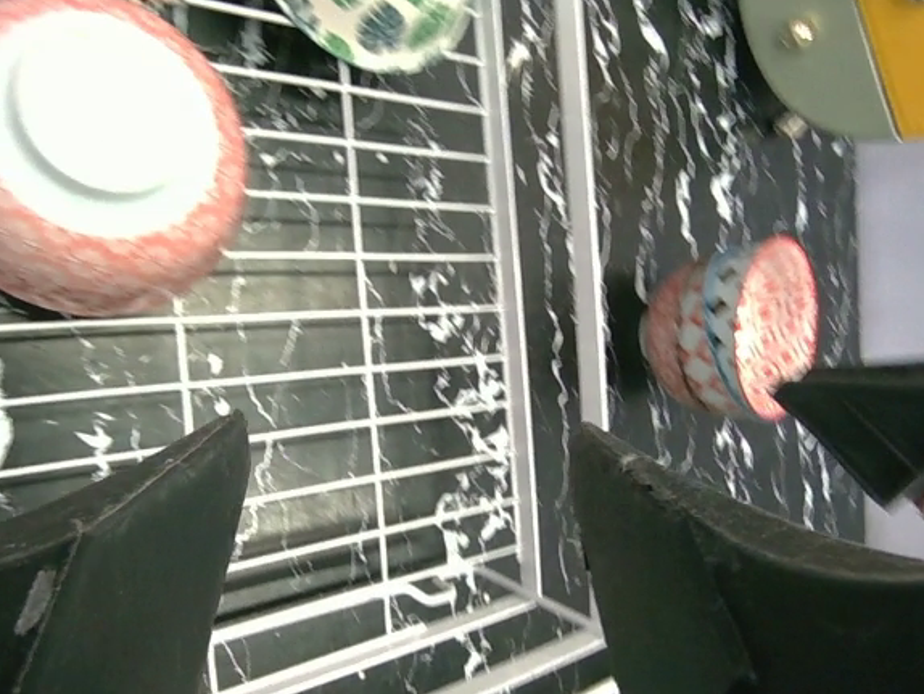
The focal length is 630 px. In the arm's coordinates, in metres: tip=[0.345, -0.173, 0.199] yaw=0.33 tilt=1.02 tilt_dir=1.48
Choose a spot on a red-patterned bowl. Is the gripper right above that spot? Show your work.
Red-patterned bowl: pixel (79, 152)
Where the gripper would land: (199, 399)
Gap right in the image ≈ -0.063 m
Gap up in the image ≈ 0.078 m
Image right, in the arm's axes = (cos(yaw), sin(yaw)) = (cos(0.33), sin(0.33)) = (0.946, 0.324)
Image up, in the arm's axes = (-sin(yaw), cos(yaw)) = (-0.324, 0.946)
Move = gap right * image right + gap up * image up = -0.063 * (0.946, 0.324) + 0.078 * (-0.324, 0.946) = (-0.085, 0.053) m
Goal = tip + move = (0.345, -0.173) + (-0.085, 0.053) = (0.260, -0.120) m
Distance to move = sqrt((-0.085)^2 + 0.053^2) = 0.100 m
Lined up (within 0.02 m)? 0.100 >= 0.02, so no
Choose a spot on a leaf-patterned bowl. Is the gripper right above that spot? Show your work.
Leaf-patterned bowl: pixel (387, 18)
Where the gripper would land: (199, 399)
Gap right in the image ≈ 0.056 m
Gap up in the image ≈ 0.167 m
Image right, in the arm's axes = (cos(yaw), sin(yaw)) = (cos(0.33), sin(0.33)) = (0.946, 0.324)
Image up, in the arm's axes = (-sin(yaw), cos(yaw)) = (-0.324, 0.946)
Move = gap right * image right + gap up * image up = 0.056 * (0.946, 0.324) + 0.167 * (-0.324, 0.946) = (-0.001, 0.176) m
Goal = tip + move = (0.345, -0.173) + (-0.001, 0.176) = (0.344, 0.003) m
Distance to move = sqrt((-0.001)^2 + 0.176^2) = 0.176 m
Lined up (within 0.02 m)? 0.176 >= 0.02, so no
